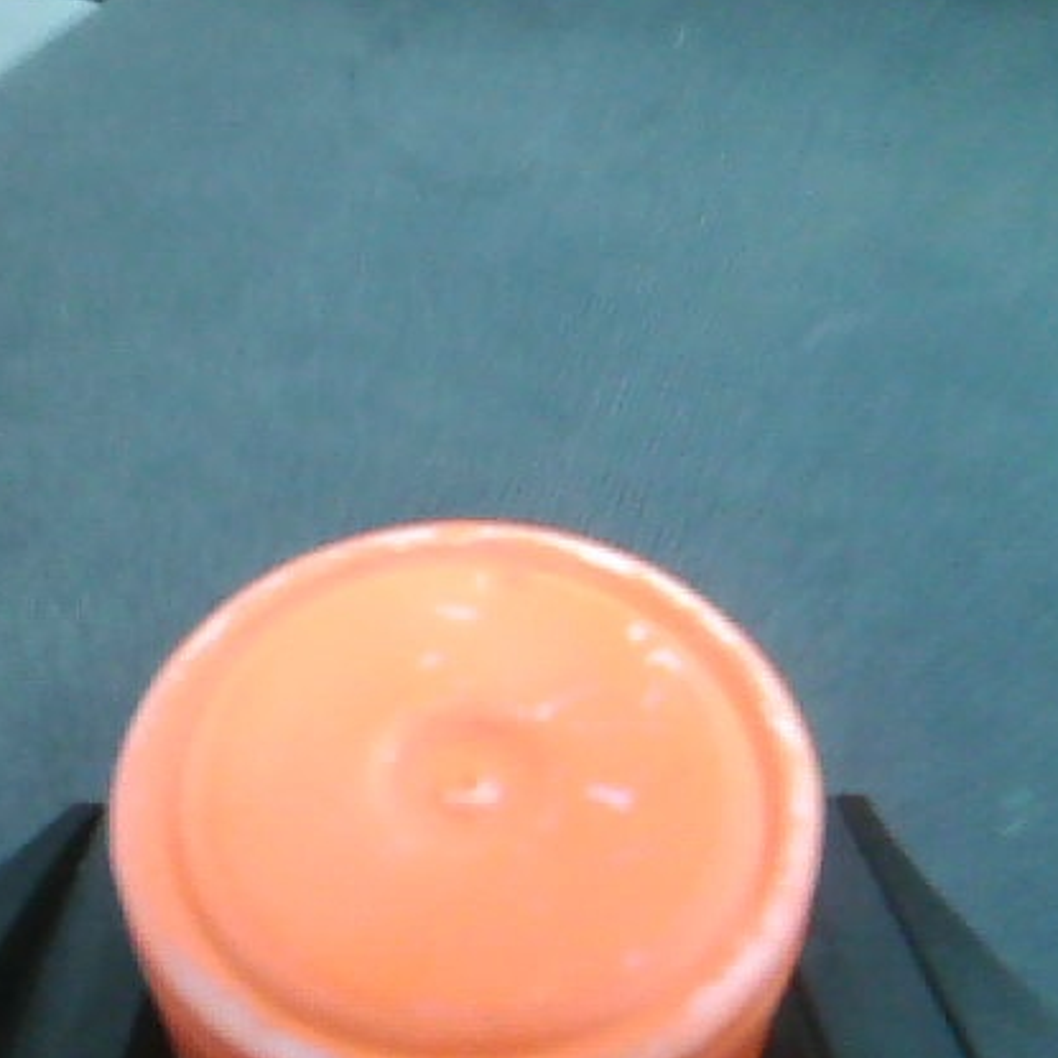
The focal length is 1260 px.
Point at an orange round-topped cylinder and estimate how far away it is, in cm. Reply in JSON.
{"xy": [465, 796], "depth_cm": 8.0}
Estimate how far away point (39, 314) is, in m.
0.363
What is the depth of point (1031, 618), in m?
0.245
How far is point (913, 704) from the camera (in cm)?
22.7
